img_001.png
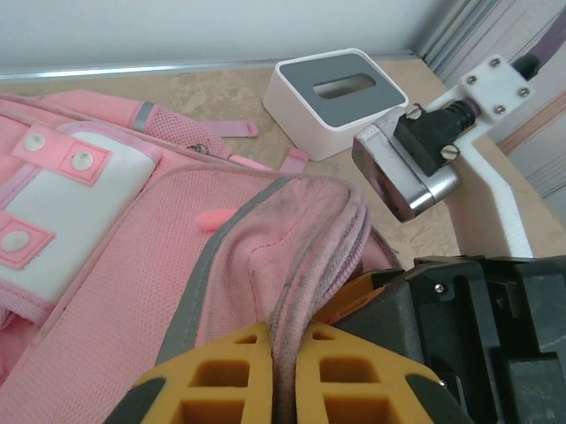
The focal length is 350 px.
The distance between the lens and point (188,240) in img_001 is 21.3cm.
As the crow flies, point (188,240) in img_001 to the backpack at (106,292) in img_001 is 5.3cm.
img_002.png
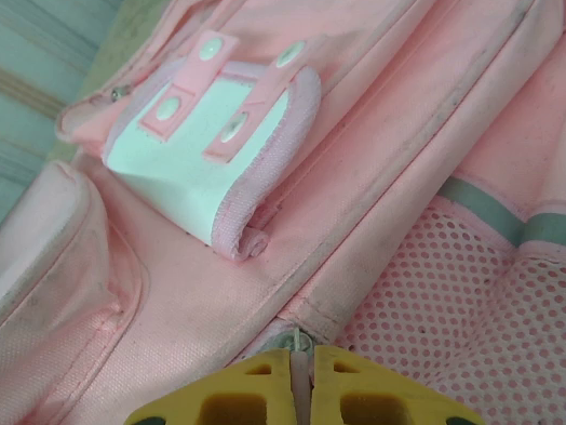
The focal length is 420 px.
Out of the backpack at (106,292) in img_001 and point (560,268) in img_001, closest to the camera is point (560,268) in img_001.
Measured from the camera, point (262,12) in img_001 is 53.2cm away.
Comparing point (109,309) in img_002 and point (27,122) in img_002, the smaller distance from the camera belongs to point (109,309) in img_002.
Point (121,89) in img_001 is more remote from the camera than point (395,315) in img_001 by 31.3cm.
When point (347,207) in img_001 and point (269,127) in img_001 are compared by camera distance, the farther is point (269,127) in img_001.
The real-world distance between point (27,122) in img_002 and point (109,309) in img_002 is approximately 56.8cm.
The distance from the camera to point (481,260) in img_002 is 14.0cm.
